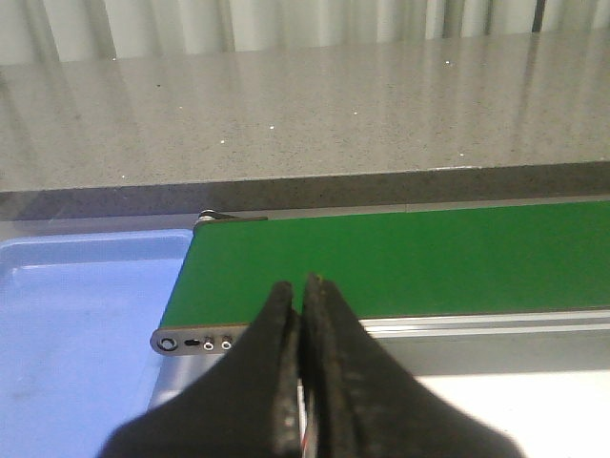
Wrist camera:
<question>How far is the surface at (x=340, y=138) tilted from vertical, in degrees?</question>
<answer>90 degrees</answer>
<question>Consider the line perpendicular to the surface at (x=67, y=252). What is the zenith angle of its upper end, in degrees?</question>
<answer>81 degrees</answer>
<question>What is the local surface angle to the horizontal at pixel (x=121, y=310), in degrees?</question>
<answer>2 degrees</answer>
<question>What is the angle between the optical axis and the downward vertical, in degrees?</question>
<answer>56 degrees</answer>
